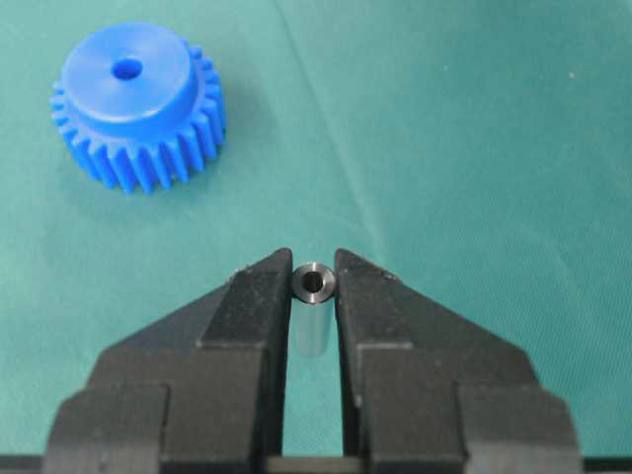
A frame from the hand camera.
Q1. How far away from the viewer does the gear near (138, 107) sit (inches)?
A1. About 11.0 inches.

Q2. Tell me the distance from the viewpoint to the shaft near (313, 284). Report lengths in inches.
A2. It's 5.7 inches away.

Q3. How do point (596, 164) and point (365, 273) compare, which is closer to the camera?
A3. That would be point (365, 273).

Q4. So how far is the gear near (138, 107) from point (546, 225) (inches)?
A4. Looks like 7.6 inches.

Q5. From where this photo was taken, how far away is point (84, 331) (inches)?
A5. I'd estimate 10.8 inches.

